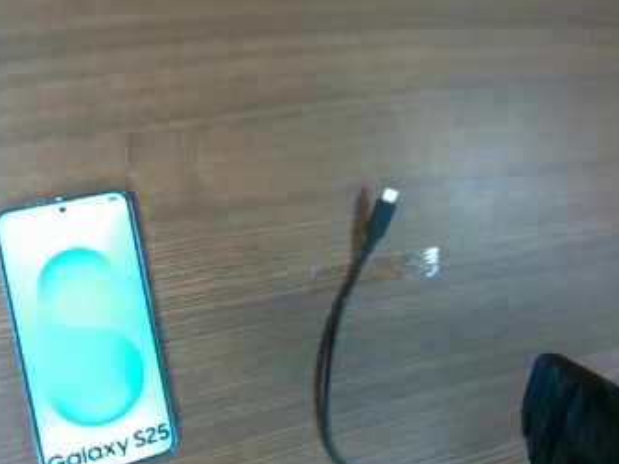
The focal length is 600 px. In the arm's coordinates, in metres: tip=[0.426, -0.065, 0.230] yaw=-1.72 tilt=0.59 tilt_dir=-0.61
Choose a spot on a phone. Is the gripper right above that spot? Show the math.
Phone: at (65, 240)
Spot straight below the gripper: (117, 261)
Offset right in the picture ≈ -0.027 m
Offset up in the picture ≈ 0.011 m
Picture right, in the arm's axes = (cos(yaw), sin(yaw)) = (cos(-1.72), sin(-1.72)) = (-0.149, -0.989)
Picture up, in the arm's axes = (-sin(yaw), cos(yaw)) = (0.989, -0.149)
Move = offset right * picture right + offset up * picture up = -0.027 * (-0.149, -0.989) + 0.011 * (0.989, -0.149) = (0.015, 0.025) m
Target = tip + move = (0.426, -0.065) + (0.015, 0.025) = (0.441, -0.040) m
Distance to move = sqrt(0.015^2 + 0.025^2) = 0.029 m
Lined up (within 0.02 m)? 0.029 >= 0.02, so no
